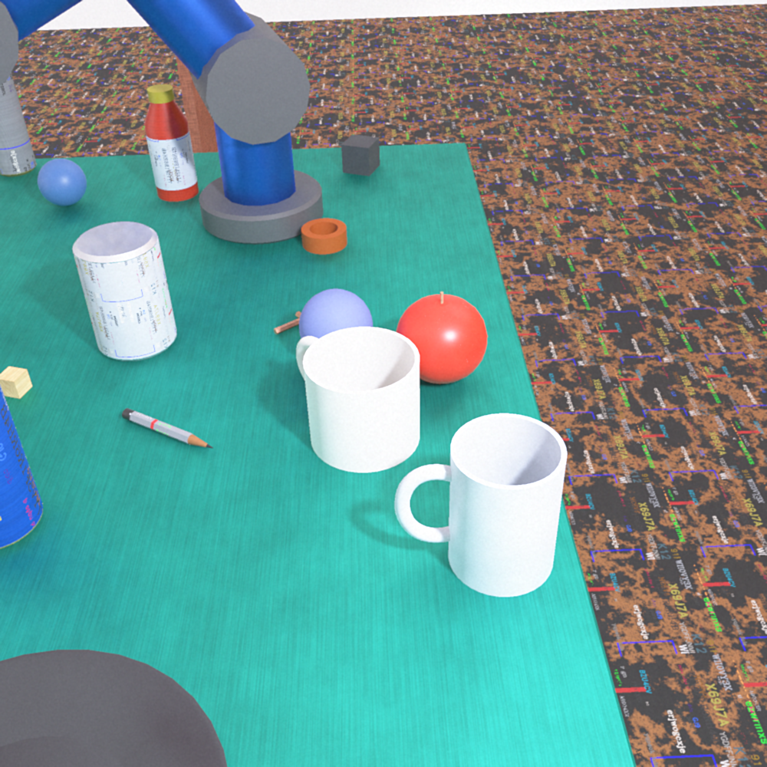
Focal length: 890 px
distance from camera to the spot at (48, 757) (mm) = 503
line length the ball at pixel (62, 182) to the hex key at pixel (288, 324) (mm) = 403
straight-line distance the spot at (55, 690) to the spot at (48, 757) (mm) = 39
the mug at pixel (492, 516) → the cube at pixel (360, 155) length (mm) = 703
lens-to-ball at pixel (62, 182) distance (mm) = 1063
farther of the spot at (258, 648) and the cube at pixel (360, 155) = cube at pixel (360, 155)
